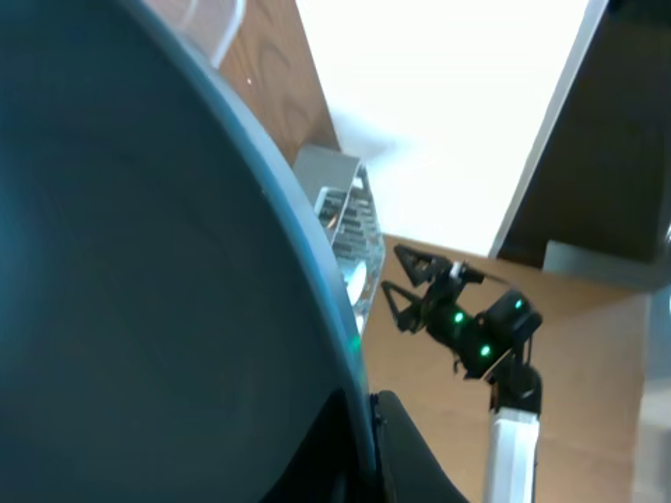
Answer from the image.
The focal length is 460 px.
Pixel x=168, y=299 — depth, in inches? about 4.7 in
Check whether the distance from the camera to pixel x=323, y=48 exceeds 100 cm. no
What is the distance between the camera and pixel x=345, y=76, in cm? about 72.4 cm
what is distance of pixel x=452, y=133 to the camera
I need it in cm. about 77.8 cm
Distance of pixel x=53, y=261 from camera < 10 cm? no
